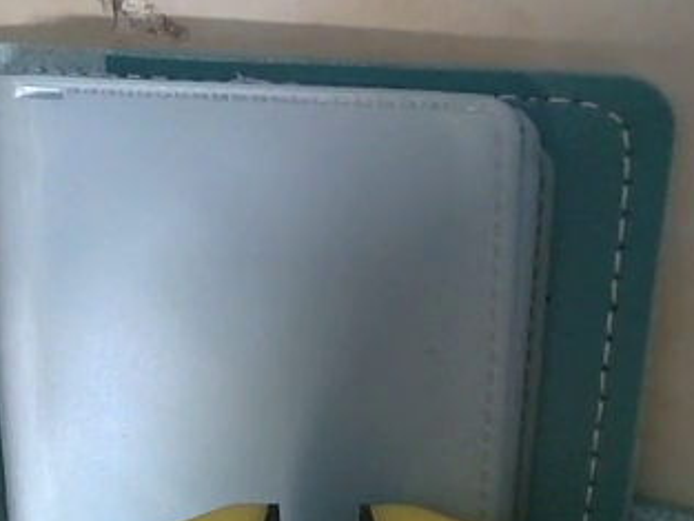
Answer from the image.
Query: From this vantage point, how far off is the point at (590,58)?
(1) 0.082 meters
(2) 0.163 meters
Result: (1) 0.082 meters
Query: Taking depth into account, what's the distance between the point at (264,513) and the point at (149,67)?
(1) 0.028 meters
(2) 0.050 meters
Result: (2) 0.050 meters
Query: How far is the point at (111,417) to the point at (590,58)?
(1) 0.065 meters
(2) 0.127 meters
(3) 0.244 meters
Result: (1) 0.065 meters
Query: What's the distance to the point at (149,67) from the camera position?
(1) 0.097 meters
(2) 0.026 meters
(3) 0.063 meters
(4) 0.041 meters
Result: (1) 0.097 meters
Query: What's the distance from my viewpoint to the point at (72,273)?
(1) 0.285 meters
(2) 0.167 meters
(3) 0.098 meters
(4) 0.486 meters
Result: (3) 0.098 meters
